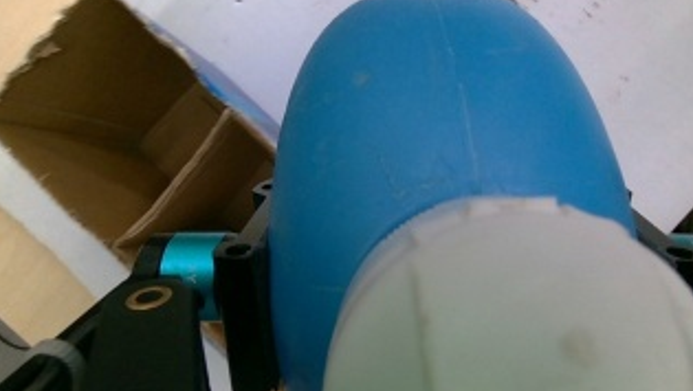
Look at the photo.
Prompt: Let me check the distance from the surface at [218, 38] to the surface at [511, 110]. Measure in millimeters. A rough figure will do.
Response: 383 mm

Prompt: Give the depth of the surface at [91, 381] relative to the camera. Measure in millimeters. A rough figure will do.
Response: 68 mm

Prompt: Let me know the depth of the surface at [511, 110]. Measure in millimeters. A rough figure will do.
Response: 86 mm

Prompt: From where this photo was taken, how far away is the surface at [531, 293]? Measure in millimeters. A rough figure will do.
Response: 60 mm

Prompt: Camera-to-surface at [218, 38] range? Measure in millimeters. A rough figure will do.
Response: 423 mm

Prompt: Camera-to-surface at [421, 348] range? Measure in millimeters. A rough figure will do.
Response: 60 mm

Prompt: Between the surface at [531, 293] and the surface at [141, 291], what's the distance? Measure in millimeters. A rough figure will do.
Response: 66 mm

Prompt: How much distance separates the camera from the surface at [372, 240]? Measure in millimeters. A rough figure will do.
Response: 80 mm

